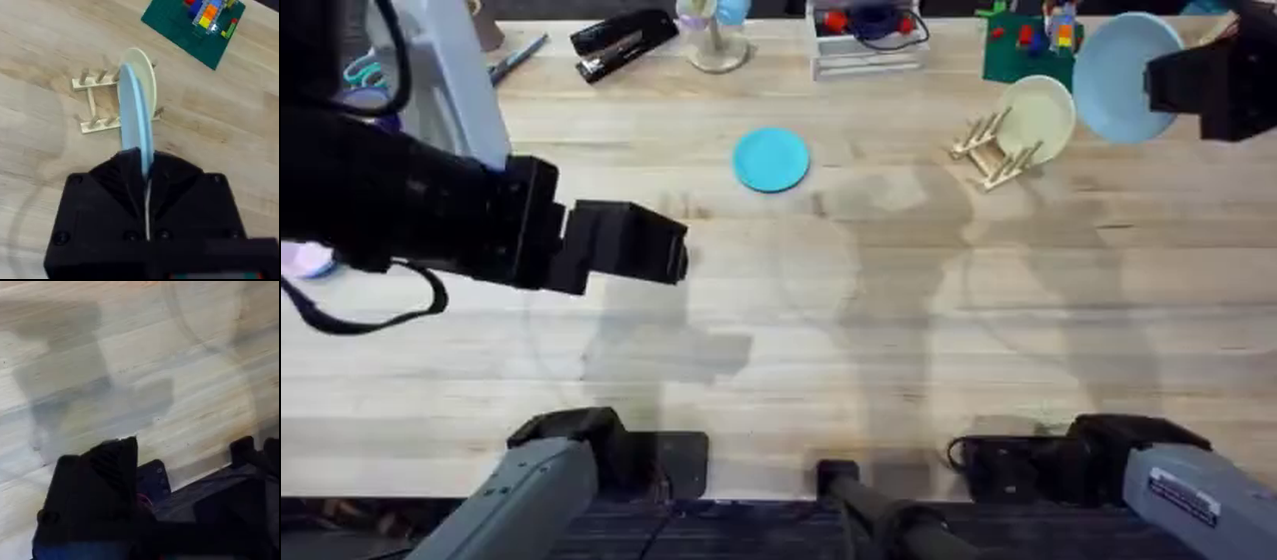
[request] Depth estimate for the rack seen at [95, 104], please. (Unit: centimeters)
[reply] It's 44.4 centimeters away.
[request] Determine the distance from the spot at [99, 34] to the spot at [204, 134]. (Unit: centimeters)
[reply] roughly 24.4 centimeters
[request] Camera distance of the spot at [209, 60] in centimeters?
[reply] 51.4 centimeters from the camera.
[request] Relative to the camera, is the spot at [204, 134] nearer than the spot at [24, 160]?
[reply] No
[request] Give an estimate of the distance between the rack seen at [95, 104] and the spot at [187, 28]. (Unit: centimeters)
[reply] About 22.0 centimeters, straight-line.
